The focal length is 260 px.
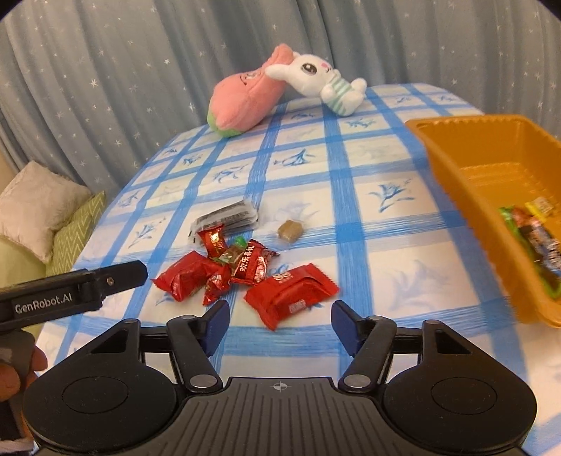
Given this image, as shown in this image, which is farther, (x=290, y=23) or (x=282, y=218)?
(x=290, y=23)

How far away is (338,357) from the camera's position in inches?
6.70

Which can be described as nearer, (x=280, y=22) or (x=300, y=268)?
(x=300, y=268)

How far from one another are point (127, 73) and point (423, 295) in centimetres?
95.6

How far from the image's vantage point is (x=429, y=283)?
186mm

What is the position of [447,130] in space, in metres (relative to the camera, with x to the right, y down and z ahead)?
(0.202, -0.136, 0.247)

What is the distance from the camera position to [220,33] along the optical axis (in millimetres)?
563

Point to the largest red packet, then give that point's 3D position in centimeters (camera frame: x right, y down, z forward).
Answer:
[291, 298], at (0.9, 4.2, 19.7)

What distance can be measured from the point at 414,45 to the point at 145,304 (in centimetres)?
87.1

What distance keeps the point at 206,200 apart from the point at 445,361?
36.3 cm

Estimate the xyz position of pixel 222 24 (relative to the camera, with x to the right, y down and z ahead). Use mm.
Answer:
(-163, -628, 548)

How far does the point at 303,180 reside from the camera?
0.335m

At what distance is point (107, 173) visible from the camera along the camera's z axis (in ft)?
3.058

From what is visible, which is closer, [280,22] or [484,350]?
[484,350]

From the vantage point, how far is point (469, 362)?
55mm

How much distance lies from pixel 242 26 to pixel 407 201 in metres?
0.724

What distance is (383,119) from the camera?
1.367ft

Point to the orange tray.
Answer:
(452, 175)

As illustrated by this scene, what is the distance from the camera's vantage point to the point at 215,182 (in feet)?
1.300
